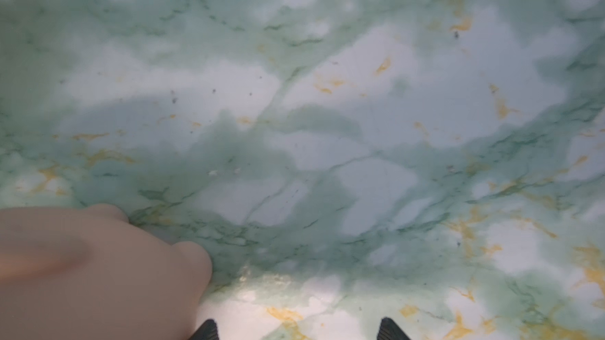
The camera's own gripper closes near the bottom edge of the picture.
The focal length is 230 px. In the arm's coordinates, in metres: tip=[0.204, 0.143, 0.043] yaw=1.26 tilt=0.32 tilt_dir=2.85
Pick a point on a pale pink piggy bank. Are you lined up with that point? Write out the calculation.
Pale pink piggy bank: pixel (45, 287)
Going straight down, the gripper lands at: (293, 287)
Offset right in the image ~ -0.061 m
Offset up in the image ~ 0.036 m
Image right, in the arm's axes = (cos(yaw), sin(yaw)) = (cos(1.26), sin(1.26)) = (0.306, 0.952)
Image up, in the arm's axes = (-sin(yaw), cos(yaw)) = (-0.952, 0.306)
Move = offset right * image right + offset up * image up = -0.061 * (0.306, 0.952) + 0.036 * (-0.952, 0.306) = (-0.053, -0.047) m
Target = tip + move = (0.204, 0.143) + (-0.053, -0.047) = (0.151, 0.096) m
Distance to move = sqrt((-0.053)**2 + (-0.047)**2) = 0.071 m
Lined up (within 0.02 m)? 0.071 >= 0.02, so no
